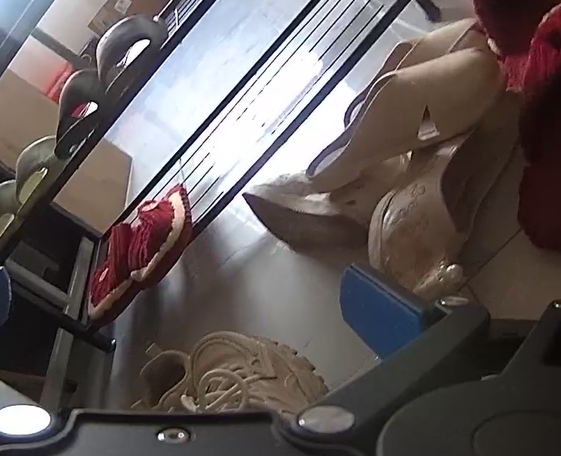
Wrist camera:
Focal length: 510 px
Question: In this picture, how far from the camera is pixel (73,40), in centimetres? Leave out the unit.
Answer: 279.1

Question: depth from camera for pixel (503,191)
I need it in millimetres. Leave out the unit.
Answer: 433

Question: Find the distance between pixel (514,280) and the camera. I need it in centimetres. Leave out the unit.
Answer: 38.7

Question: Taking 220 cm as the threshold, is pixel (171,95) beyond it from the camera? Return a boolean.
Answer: false

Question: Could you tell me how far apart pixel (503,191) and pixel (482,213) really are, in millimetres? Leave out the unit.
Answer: 27

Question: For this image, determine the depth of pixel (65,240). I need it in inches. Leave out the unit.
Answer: 42.8

